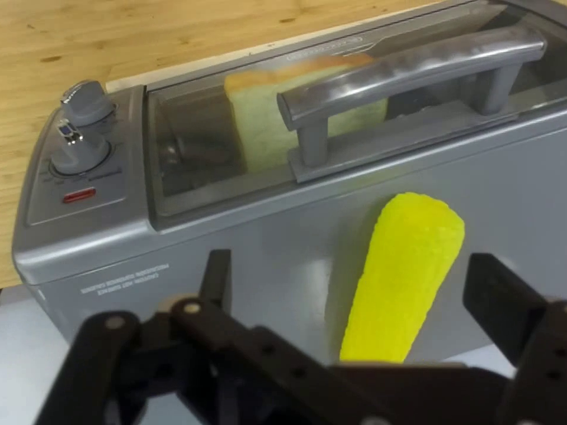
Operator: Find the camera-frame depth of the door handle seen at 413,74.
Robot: 20.4 centimetres
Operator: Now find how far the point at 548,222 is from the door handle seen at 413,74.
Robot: 16.2 centimetres
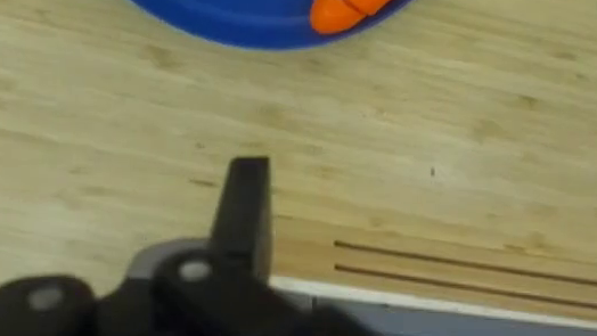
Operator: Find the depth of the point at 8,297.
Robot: 11.0 centimetres
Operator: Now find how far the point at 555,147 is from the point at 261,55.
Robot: 20.8 centimetres
